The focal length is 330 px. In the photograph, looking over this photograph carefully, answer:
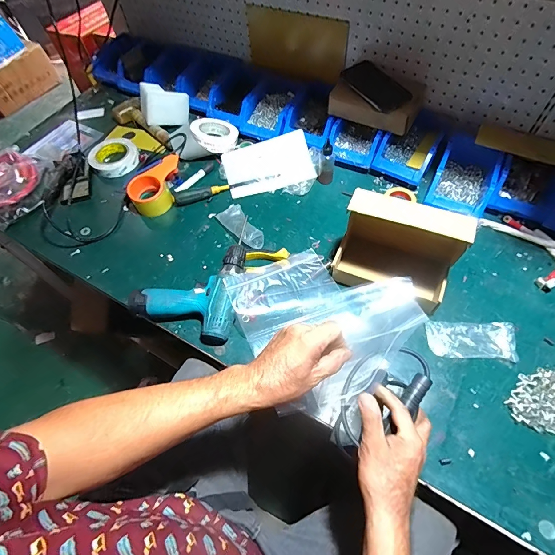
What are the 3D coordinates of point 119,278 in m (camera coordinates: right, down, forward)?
(-0.328, 0.002, 0.693)

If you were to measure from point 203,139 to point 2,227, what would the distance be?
50.1 cm

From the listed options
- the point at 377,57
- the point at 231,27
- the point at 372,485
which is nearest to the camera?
the point at 372,485

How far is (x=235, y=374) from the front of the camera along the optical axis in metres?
0.387

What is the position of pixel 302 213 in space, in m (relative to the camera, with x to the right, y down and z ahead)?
(0.057, -0.145, 0.757)

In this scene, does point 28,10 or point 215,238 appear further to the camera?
point 28,10

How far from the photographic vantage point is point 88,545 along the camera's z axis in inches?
9.57

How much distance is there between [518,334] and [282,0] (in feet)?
2.858

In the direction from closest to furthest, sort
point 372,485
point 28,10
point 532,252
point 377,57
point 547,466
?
point 372,485, point 547,466, point 532,252, point 377,57, point 28,10

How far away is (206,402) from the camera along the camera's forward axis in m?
0.363

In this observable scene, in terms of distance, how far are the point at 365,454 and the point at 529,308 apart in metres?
0.440

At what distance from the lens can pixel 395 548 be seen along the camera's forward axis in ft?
1.075

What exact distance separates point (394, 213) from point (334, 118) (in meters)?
0.373

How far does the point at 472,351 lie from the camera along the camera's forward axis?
571 millimetres

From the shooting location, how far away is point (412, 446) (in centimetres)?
38.4

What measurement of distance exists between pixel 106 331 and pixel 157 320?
1.521ft

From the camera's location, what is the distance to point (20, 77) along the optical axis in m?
1.917

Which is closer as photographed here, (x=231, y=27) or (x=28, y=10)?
(x=231, y=27)

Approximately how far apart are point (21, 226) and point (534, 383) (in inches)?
42.49

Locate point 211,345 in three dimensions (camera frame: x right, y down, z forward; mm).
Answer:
(-120, 123, 605)

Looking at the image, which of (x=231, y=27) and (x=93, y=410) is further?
(x=231, y=27)

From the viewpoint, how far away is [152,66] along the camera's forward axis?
97.6 centimetres

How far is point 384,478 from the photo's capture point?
36.5cm
